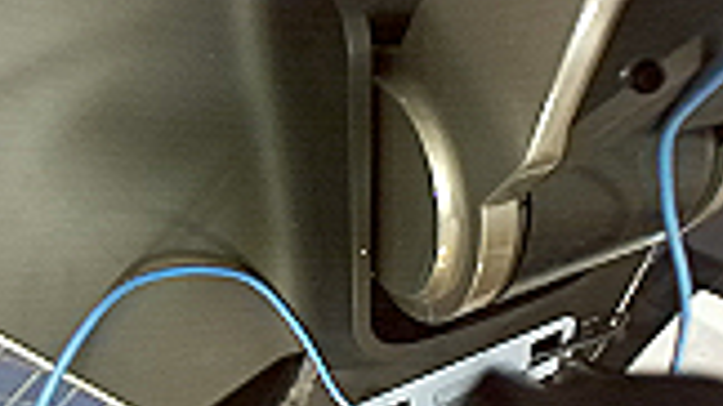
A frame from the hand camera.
Looking through the camera, pixel <11, 207> is about 15.3 cm away.
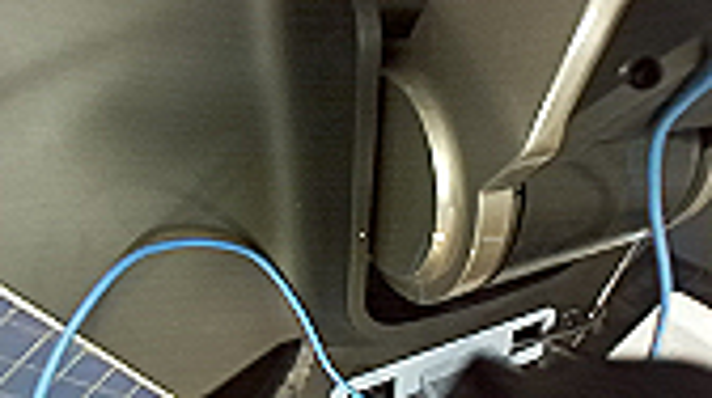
Looking through the camera, pixel <459, 222> is about 14.9 cm away.
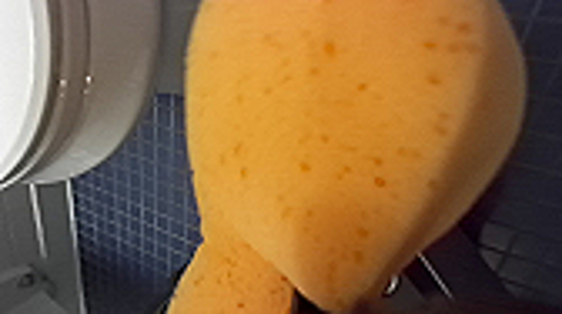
Looking through the camera, pixel <145, 172> is about 82.2 cm away.
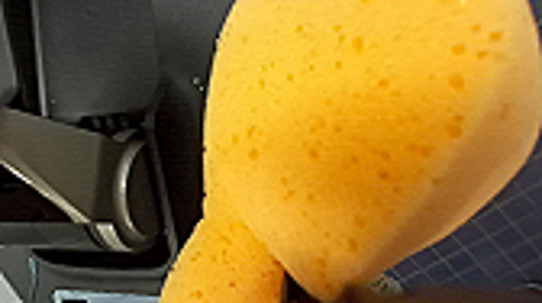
Looking through the camera, pixel <114, 275> is about 33.8 cm away.
